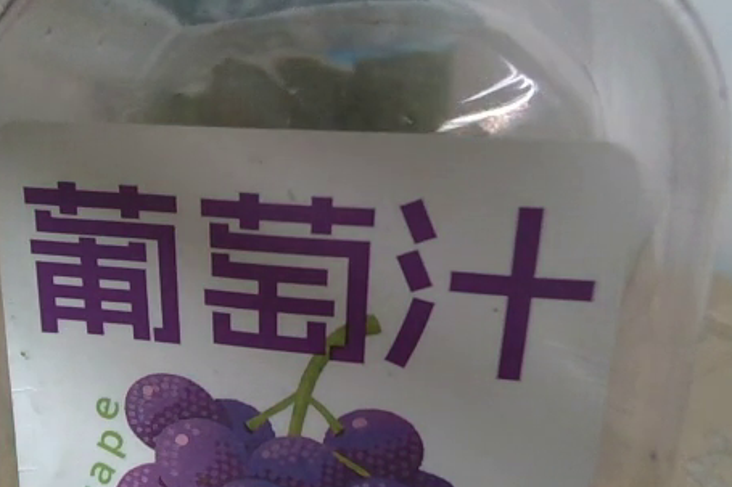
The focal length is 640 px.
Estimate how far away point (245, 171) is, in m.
0.05
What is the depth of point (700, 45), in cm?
49.9
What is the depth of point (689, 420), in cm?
45.2
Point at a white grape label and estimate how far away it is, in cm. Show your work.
Position in the image: (309, 359)
Edge pixels: (13, 402), (604, 402)
Apparent size = 604 - 13 = 591 px
Physical size ≈ 5.2 cm
Depth = focal length · physical size / apparent size = 640 · 5.2 / 591 = 5.6 cm
